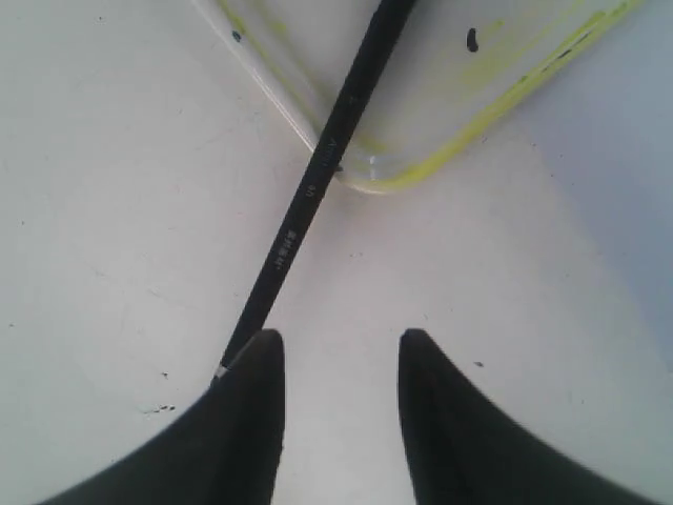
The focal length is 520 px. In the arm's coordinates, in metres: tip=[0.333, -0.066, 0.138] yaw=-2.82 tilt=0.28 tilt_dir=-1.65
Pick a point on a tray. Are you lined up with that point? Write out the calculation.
Tray: at (468, 58)
Going straight down, the gripper lands at: (309, 272)
Gap right in the picture ≈ 0.070 m
Gap up in the picture ≈ 0.097 m
Picture right, in the arm's axes = (cos(yaw), sin(yaw)) = (cos(-2.82), sin(-2.82)) = (-0.949, -0.316)
Picture up, in the arm's axes = (-sin(yaw), cos(yaw)) = (0.316, -0.949)
Move = gap right * picture right + gap up * picture up = 0.070 * (-0.949, -0.316) + 0.097 * (0.316, -0.949) = (-0.036, -0.114) m
Goal = tip + move = (0.333, -0.066) + (-0.036, -0.114) = (0.297, -0.180) m
Distance to move = sqrt((-0.036)^2 + (-0.114)^2) = 0.120 m
Lined up (within 0.02 m)? 0.120 >= 0.02, so no
